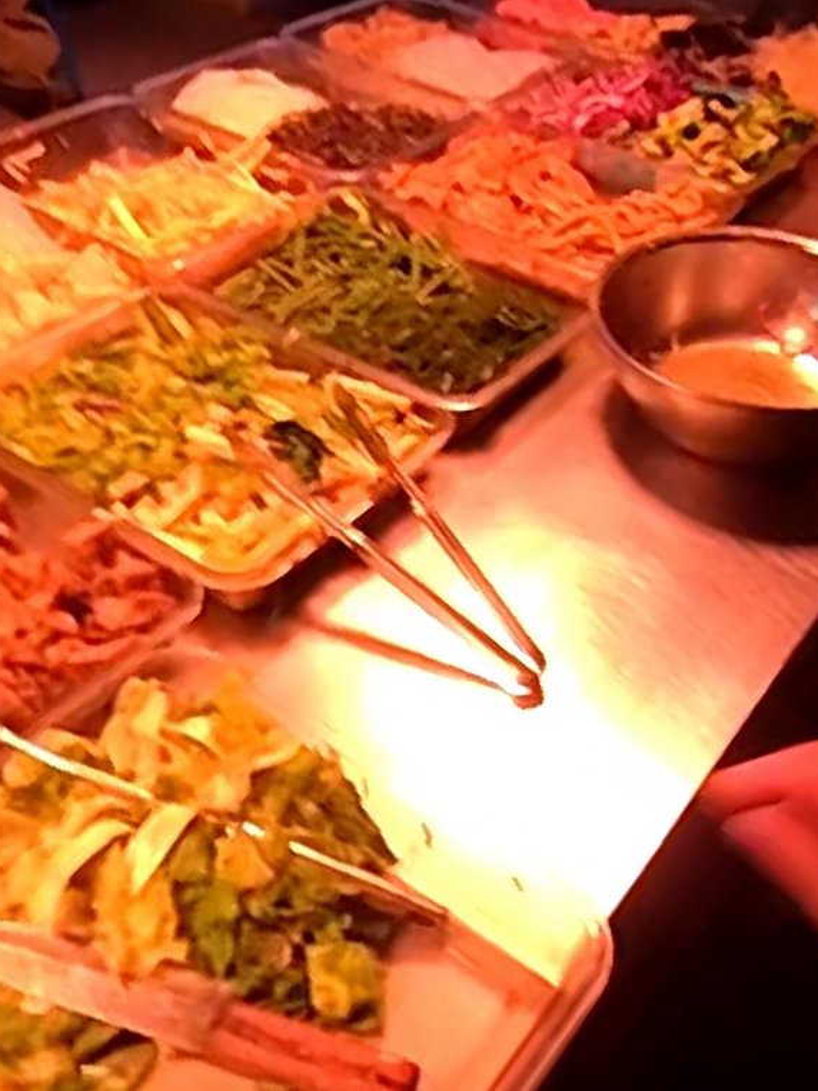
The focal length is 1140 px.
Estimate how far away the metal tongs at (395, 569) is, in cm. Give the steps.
Opposite edges: (230, 433), (540, 698)
True size ≈ 30.0 cm
Size in pixels = √((540 − 230)² + (698 − 433)²) = 408 px
Distance = focal length × true size ÷ size in pixels = 1140 × 30.0 ÷ 408 = 83.8 cm
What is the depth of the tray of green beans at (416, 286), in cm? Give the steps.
Opposite edges: (261, 230), (533, 370)
True size ≈ 29.3 cm
Size in pixels = √((533 − 261)² + (370 − 230)²) = 306 px
Distance = focal length × true size ÷ size in pixels = 1140 × 29.3 ÷ 306 = 109.2 cm
